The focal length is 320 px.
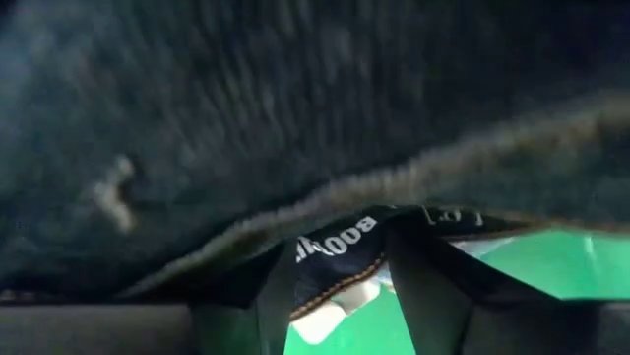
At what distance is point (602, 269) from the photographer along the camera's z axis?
4.71 inches

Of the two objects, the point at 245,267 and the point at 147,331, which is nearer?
the point at 147,331

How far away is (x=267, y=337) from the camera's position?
0.063m

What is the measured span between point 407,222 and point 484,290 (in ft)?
0.122

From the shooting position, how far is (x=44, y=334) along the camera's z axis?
3.5 centimetres

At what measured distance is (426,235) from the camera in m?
0.086

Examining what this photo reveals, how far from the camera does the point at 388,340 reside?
14.5 centimetres

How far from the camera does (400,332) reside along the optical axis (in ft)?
0.469

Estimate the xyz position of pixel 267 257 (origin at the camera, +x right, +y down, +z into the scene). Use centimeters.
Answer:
(-1.0, 1.8, 7.1)

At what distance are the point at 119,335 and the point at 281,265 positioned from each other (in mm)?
41

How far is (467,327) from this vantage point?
6.4 cm

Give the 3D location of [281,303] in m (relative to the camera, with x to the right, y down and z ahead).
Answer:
(-0.008, 0.029, 0.074)

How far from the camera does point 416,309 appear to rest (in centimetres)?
8.8

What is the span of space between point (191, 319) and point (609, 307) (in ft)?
0.155

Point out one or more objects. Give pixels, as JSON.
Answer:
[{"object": "printed label", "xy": [339, 237]}]

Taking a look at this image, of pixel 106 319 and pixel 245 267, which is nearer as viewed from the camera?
pixel 106 319

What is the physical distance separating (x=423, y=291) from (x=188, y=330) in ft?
0.210
